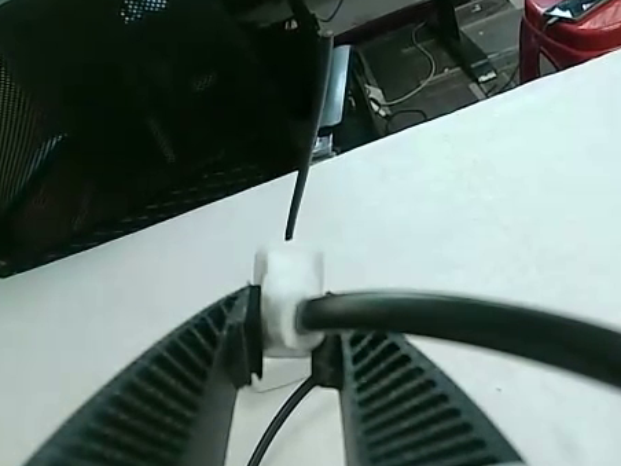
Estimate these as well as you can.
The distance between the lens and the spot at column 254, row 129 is seventy-seven centimetres.
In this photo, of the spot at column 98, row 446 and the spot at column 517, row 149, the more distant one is the spot at column 517, row 149.
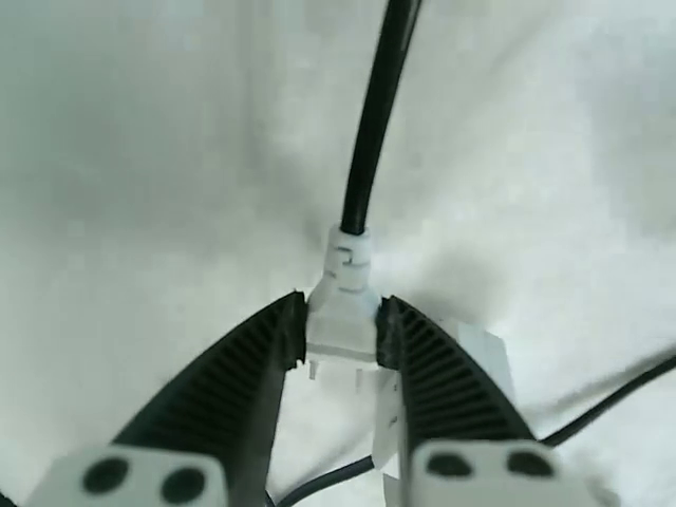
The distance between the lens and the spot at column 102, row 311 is fifteen centimetres.
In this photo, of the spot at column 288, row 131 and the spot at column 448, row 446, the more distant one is the spot at column 288, row 131.
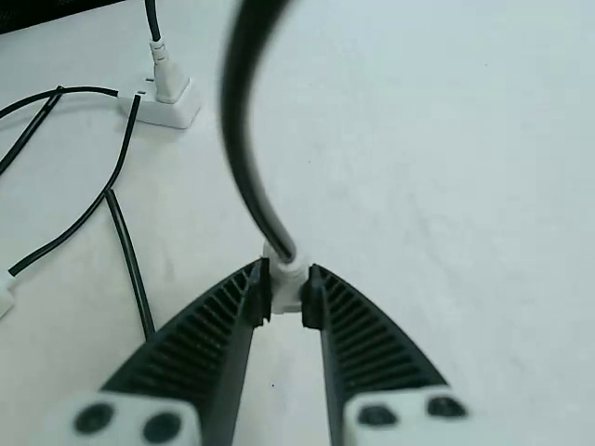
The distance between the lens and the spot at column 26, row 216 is twenty-seven centimetres.
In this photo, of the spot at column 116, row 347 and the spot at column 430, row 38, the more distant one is the spot at column 430, row 38.
